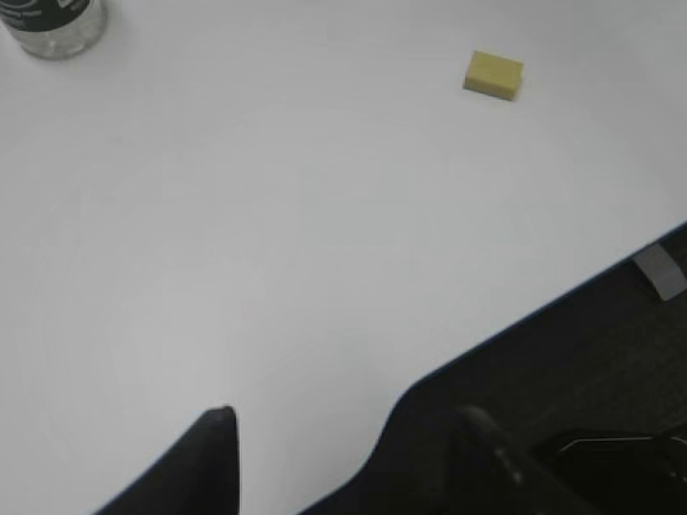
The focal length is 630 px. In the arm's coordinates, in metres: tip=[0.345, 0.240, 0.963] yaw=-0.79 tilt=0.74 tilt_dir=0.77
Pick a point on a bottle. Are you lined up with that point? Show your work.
Bottle: at (51, 28)
Where the gripper would land if it went straight down: (328, 500)
Offset right in the picture ≈ -0.165 m
Offset up in the picture ≈ 0.259 m
Picture right, in the arm's axes = (cos(yaw), sin(yaw)) = (cos(-0.79), sin(-0.79)) = (0.704, -0.710)
Picture up, in the arm's axes = (-sin(yaw), cos(yaw)) = (0.710, 0.704)
Move = offset right * picture right + offset up * picture up = -0.165 * (0.704, -0.710) + 0.259 * (0.710, 0.704) = (0.068, 0.299) m
Goal = tip + move = (0.345, 0.240) + (0.068, 0.299) = (0.413, 0.539) m
Distance to move = sqrt(0.068^2 + 0.299^2) = 0.307 m
Lined up (within 0.02 m)? 0.307 >= 0.02, so no
